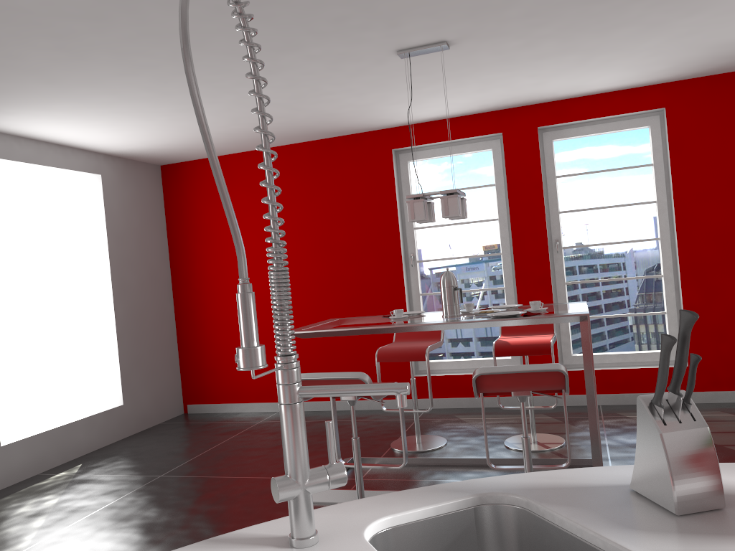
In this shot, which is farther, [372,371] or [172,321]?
[172,321]

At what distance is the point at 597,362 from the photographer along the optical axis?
18.0 feet

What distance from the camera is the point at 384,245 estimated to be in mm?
5913

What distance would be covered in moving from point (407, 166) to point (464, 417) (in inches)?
91.4

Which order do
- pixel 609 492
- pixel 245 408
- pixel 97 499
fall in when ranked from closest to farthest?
pixel 609 492, pixel 97 499, pixel 245 408

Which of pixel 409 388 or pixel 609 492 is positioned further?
pixel 609 492

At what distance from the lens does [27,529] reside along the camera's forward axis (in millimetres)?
3689

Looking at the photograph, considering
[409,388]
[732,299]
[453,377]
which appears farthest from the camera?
[453,377]

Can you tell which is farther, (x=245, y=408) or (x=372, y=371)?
(x=245, y=408)

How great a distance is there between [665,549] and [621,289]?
4.82 meters

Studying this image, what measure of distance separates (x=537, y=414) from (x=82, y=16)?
14.0ft

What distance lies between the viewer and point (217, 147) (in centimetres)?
601

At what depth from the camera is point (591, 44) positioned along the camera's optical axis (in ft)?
13.1

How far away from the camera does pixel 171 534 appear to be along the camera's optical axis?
3.41 metres

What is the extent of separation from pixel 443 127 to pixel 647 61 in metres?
1.78

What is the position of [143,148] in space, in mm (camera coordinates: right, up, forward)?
(-2036, 1150, 5779)

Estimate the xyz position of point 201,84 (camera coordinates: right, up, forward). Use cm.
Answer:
(-106, 122, 408)

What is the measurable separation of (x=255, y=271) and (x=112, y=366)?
1.59 m

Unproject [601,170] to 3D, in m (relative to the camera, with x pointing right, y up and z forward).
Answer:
(1.99, 0.89, 5.42)

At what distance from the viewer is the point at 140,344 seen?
20.0 feet

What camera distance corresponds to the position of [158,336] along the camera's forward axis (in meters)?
6.37

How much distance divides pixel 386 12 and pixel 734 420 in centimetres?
372

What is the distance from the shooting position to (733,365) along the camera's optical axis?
199 inches
